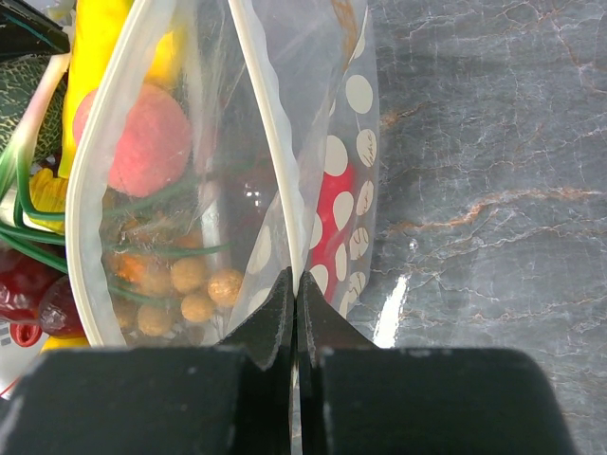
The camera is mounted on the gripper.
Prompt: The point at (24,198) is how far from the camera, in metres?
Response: 0.269

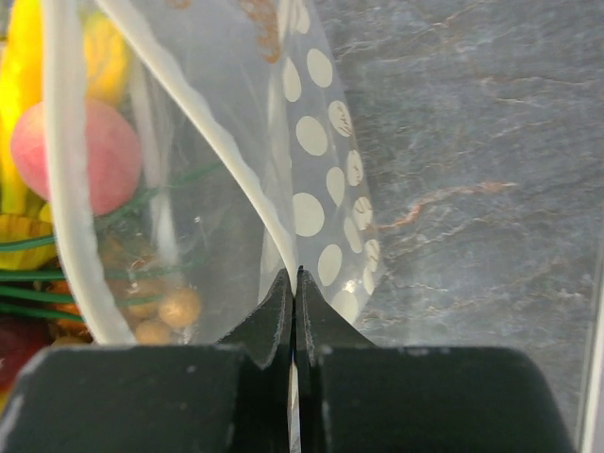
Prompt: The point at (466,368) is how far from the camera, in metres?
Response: 0.033

